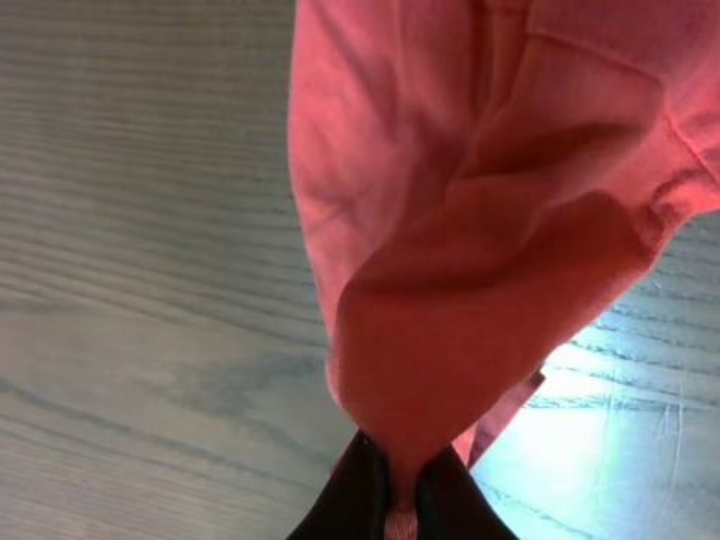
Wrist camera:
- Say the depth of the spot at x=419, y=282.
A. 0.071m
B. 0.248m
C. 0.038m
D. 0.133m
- D
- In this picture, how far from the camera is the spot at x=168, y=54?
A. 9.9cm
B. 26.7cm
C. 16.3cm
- C
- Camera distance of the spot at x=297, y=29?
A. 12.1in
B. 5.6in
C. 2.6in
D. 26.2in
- B
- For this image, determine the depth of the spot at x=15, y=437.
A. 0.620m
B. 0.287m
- B
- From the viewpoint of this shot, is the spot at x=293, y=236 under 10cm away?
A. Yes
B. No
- B
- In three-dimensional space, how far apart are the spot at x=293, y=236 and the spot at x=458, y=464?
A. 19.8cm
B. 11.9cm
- B
